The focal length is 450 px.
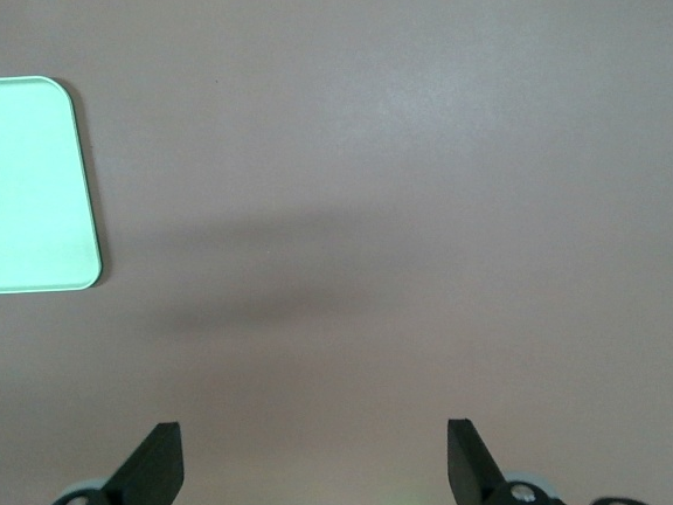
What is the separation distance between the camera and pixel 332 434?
639 millimetres

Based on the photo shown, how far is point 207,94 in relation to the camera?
548mm

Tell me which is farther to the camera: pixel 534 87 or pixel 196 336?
pixel 196 336

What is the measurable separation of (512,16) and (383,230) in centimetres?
28.6

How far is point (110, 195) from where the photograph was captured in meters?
0.580

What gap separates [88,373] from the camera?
25.03 inches

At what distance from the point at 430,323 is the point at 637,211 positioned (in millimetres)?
293

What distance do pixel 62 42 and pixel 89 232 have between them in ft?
0.744

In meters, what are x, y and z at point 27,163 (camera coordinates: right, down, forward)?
(-0.388, -0.112, 0.573)

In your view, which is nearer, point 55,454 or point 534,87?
point 534,87

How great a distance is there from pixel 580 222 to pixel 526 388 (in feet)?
0.771

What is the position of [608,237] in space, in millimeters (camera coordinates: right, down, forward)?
(343, -18, 561)

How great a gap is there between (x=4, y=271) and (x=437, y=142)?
59.0 centimetres

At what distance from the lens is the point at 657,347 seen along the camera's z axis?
58.9cm

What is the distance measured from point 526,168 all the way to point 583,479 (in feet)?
1.510

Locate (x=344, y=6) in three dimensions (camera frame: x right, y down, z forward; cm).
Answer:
(0.9, -28.1, 52.0)

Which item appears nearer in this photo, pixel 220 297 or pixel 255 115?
pixel 255 115

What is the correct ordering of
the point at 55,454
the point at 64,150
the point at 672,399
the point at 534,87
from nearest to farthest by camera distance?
the point at 534,87, the point at 64,150, the point at 672,399, the point at 55,454

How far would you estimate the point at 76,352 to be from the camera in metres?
0.629

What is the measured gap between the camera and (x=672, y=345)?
587mm

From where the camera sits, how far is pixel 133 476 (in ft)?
0.379

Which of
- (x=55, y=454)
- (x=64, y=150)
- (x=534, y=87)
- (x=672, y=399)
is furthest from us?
(x=55, y=454)

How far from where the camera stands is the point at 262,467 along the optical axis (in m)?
0.656
